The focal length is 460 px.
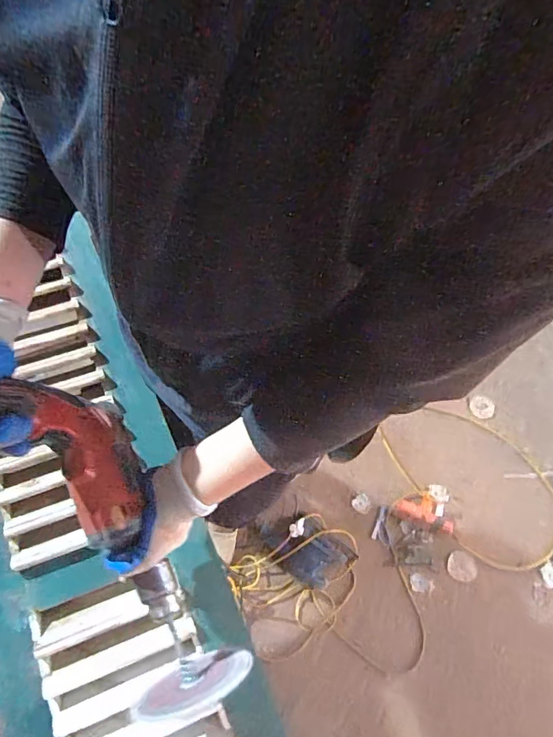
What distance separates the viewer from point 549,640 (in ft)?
4.203

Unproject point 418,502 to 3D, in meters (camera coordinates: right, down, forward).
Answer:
(0.416, 0.417, 1.394)

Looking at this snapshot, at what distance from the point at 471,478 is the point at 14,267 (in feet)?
4.806

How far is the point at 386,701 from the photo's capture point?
3.609 ft

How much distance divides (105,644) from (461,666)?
44.10 inches

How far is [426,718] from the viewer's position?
3.612 feet

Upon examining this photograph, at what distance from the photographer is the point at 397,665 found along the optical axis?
1.159 meters

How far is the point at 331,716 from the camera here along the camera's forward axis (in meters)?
1.047

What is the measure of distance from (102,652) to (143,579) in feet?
0.426

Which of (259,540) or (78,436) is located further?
(259,540)

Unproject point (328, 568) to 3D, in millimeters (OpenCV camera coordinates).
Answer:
(136, 547, 1188)

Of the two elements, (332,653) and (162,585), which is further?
(332,653)

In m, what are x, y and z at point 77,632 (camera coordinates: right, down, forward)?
(-0.225, 0.301, 0.458)

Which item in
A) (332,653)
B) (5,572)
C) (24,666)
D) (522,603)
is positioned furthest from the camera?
(522,603)

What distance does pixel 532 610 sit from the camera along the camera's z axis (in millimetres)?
1316

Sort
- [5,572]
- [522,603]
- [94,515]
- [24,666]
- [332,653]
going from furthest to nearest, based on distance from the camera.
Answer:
[522,603] → [332,653] → [5,572] → [24,666] → [94,515]

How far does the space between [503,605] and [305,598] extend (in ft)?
1.871

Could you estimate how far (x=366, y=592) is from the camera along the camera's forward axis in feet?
4.042

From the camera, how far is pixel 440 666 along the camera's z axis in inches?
46.49

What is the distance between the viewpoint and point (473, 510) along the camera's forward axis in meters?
1.443

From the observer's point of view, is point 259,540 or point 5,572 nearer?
point 5,572

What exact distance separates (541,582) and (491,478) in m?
0.320
